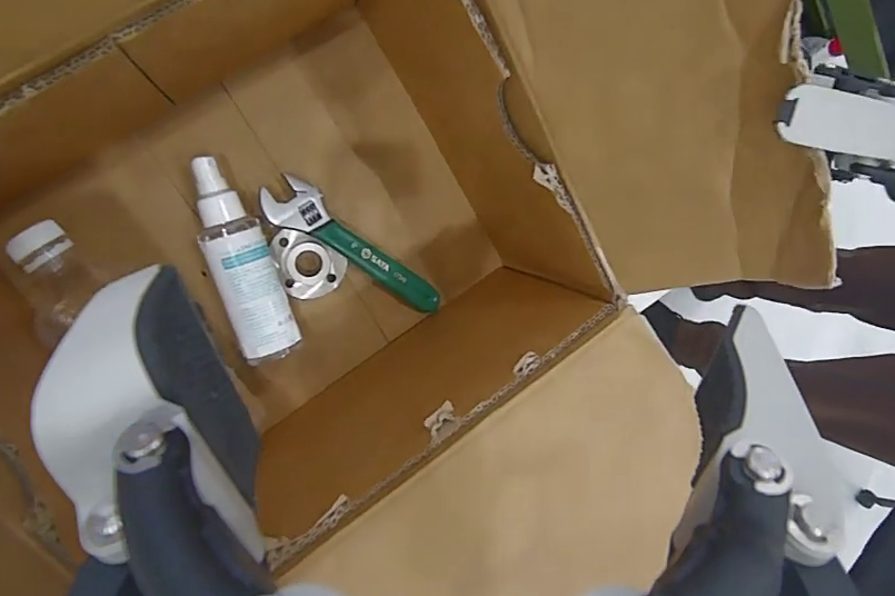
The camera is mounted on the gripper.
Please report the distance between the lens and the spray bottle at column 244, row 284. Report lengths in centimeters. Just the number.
33.9

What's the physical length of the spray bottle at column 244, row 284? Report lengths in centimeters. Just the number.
13.8

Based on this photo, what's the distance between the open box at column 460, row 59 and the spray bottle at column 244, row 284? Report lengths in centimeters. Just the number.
19.2

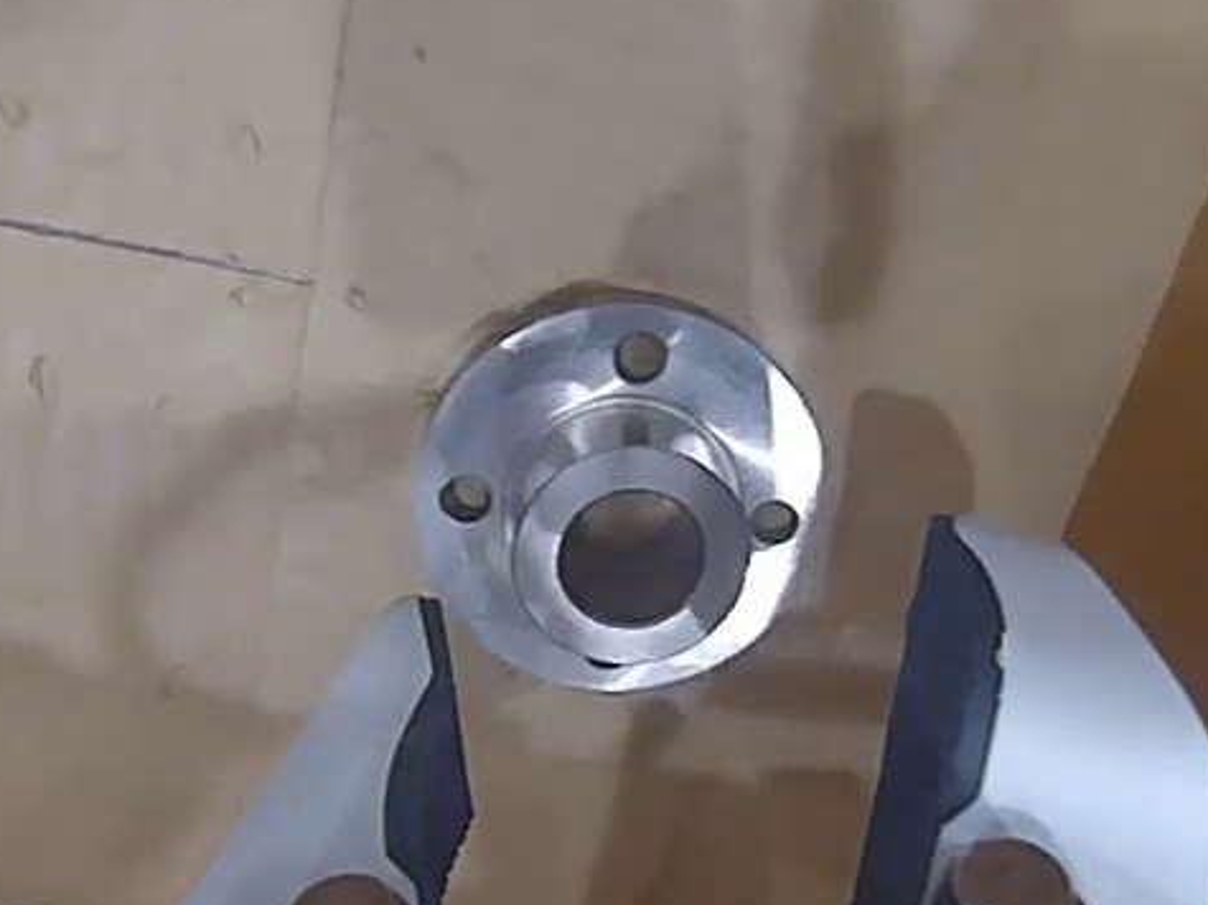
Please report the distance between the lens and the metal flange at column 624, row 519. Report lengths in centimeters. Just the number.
16.8

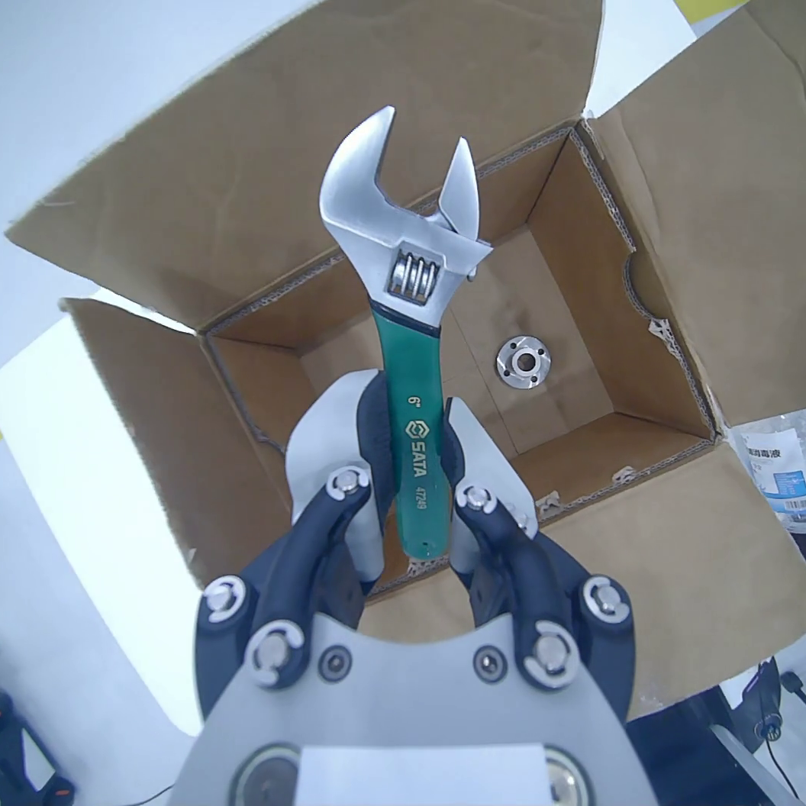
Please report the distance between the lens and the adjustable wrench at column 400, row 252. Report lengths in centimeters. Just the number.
10.0

